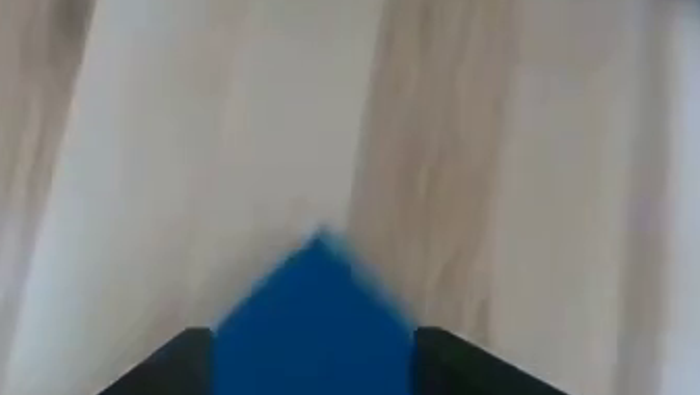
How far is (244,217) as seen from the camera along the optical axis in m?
0.198

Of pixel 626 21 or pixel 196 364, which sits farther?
pixel 626 21

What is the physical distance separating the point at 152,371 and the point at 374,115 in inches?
5.76

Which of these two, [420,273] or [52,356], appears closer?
[52,356]

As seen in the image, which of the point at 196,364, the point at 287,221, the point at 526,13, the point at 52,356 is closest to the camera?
the point at 196,364

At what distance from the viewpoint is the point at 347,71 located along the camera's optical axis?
0.219m

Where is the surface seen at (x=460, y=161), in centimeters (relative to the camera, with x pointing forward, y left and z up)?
(22.1, -3.4, 1.1)

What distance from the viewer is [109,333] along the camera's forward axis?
0.590 feet

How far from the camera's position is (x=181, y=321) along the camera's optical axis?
18.6 centimetres

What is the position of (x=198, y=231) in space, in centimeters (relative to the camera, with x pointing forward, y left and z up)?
(19.4, 4.5, -1.0)

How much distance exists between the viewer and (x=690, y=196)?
24.1 centimetres

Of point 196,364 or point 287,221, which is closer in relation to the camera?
point 196,364

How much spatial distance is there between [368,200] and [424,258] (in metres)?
0.025

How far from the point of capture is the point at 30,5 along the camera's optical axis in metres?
0.196

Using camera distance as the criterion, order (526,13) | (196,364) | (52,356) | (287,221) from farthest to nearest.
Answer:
(526,13), (287,221), (52,356), (196,364)

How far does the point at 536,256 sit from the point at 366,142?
6.5 centimetres

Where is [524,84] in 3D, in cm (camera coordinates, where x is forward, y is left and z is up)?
(23.4, -5.6, 3.7)

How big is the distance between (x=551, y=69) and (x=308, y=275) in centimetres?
11.0

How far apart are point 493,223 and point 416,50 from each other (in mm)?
61

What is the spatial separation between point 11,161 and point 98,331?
0.056 meters

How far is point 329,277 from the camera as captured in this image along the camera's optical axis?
0.646 ft

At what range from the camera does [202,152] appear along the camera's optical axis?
0.656 feet

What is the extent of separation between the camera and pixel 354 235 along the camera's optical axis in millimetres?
206
